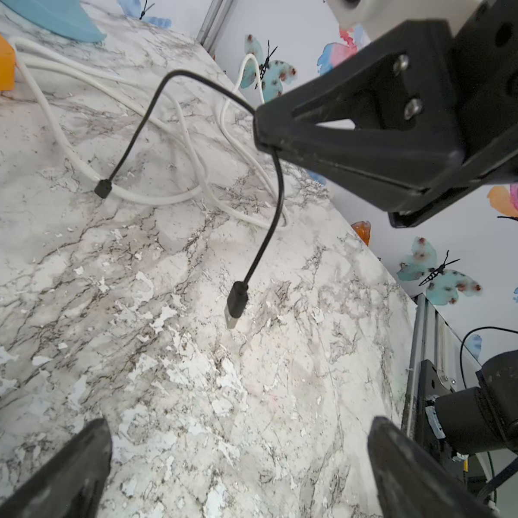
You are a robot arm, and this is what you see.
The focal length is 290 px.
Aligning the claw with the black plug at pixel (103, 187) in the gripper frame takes 118 mm to the left and 27 mm up.
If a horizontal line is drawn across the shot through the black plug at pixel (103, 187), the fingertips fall below it.
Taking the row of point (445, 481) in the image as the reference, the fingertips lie above it.
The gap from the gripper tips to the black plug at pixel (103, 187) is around 233 mm.
